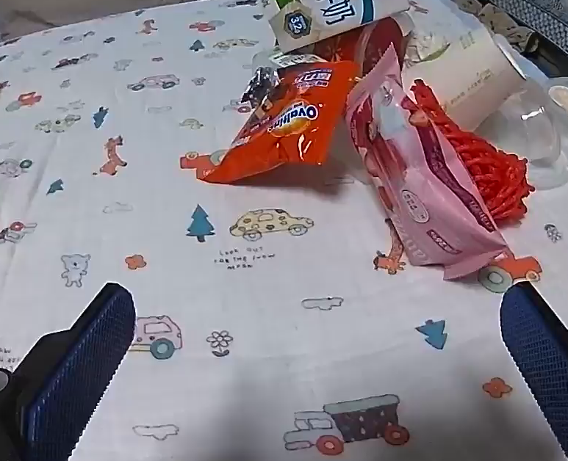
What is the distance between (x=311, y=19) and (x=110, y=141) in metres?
0.20

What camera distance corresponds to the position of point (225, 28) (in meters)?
0.52

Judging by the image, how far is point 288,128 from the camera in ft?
0.89

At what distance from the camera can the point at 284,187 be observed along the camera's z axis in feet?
1.03

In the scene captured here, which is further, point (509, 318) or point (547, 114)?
point (547, 114)

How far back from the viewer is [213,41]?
493 mm

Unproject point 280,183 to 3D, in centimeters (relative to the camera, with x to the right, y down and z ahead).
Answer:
(-0.3, -3.3, 31.8)

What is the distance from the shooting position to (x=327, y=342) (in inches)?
9.09

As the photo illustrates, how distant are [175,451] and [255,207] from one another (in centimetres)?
16.7

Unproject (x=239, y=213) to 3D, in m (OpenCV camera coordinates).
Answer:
(-0.029, -0.011, 0.299)

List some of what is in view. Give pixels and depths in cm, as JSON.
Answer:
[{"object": "patterned tablecloth", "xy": [168, 248], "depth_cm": 28.0}, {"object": "orange snack bag", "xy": [289, 123], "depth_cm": 27.1}, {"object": "pink wrapper", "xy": [422, 167], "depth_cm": 21.8}, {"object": "tipped paper cup", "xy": [477, 79], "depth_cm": 27.0}]

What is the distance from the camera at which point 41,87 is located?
0.44 m

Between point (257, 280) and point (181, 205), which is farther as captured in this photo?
point (181, 205)

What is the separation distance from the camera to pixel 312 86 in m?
0.28

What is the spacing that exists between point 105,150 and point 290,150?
0.18 metres

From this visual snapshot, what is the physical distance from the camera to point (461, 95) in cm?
27.9

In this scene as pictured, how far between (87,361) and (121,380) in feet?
0.48

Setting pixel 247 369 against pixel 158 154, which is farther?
pixel 158 154
